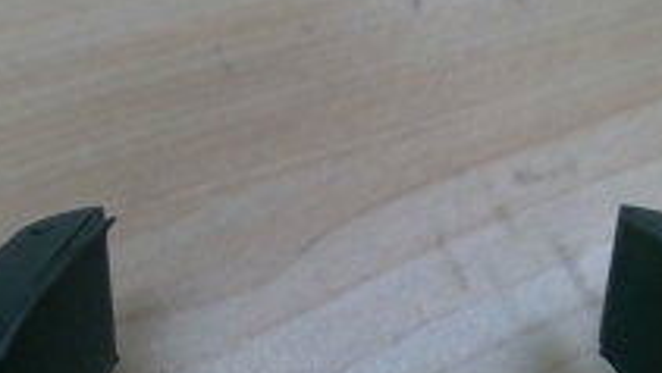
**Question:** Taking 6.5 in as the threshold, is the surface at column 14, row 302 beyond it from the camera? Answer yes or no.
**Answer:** no

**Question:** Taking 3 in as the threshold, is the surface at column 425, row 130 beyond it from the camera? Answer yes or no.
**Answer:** yes

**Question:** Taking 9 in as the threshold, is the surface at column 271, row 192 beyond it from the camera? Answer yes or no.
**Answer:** no

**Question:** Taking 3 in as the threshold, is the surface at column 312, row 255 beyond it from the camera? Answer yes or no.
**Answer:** yes

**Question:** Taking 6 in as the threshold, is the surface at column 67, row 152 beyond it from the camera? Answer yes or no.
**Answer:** no

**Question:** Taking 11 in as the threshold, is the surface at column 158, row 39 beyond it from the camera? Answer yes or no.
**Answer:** no

